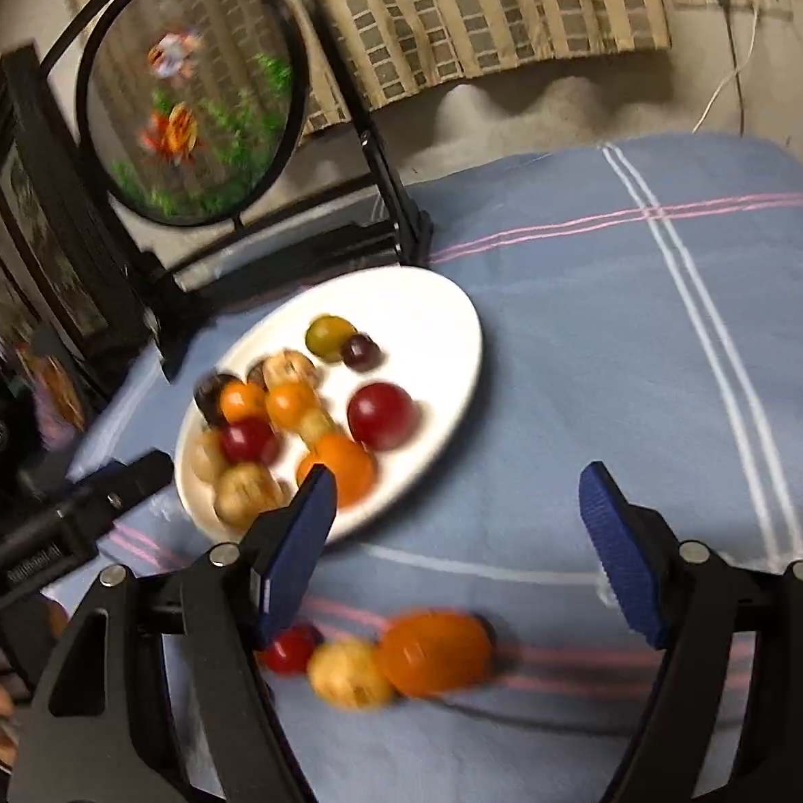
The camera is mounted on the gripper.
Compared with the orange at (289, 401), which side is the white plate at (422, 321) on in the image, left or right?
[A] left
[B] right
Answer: B
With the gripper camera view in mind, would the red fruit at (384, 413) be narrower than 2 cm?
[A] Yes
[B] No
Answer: B
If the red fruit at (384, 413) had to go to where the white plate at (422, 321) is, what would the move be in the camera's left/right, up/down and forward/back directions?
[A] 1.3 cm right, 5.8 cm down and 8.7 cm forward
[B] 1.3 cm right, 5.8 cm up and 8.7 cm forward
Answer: B
